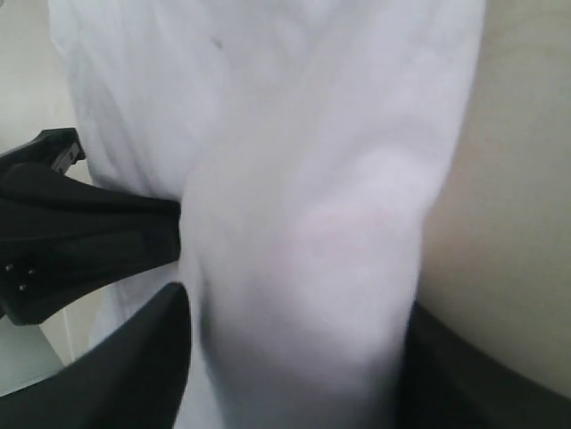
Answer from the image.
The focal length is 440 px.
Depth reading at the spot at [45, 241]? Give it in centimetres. 13.5 cm.
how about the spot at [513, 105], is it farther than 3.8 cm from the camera Yes.
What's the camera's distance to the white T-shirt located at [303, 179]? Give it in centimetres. 9.8 cm.
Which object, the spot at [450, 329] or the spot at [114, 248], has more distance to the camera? The spot at [114, 248].
